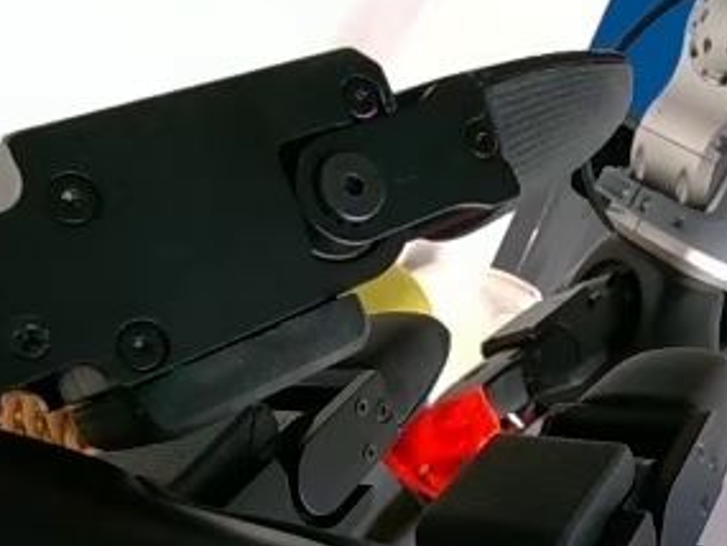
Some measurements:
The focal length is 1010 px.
Is it the case that the spot at (644,299) is closer to the camera than the spot at (343,146)?
1: No
2: Yes
1: No
What's the distance to the spot at (715,172) from the camera position?
1: 48.1cm
2: 34.3cm
3: 67.5cm
4: 94.8cm
2: 34.3cm
Estimate the camera's range to the spot at (105,29).
1: 58.1cm
2: 215.1cm
3: 30.2cm
4: 111.8cm
3: 30.2cm
Which lies at a shorter distance from the camera: the spot at (330,156) or the spot at (6,72)?
1: the spot at (6,72)
2: the spot at (330,156)
2: the spot at (330,156)
Please verify whether the lens is less than 70cm from the spot at (113,95).
1: No
2: Yes
2: Yes
Quick check: how far is the spot at (644,299) from the spot at (113,95)?
1: 19.6cm
2: 11.1cm
1: 19.6cm
